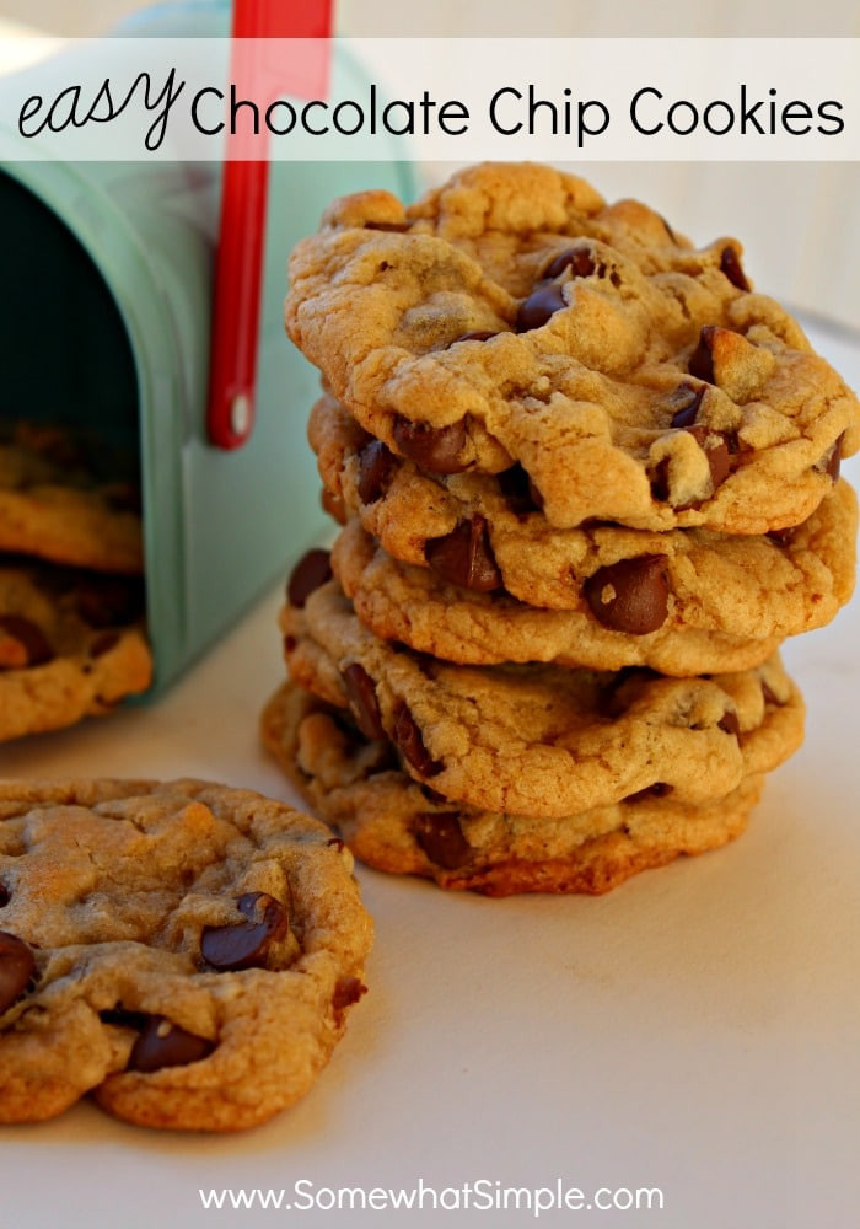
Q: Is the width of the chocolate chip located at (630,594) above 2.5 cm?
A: No.
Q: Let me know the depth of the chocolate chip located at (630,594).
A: Roughly 27.8 cm.
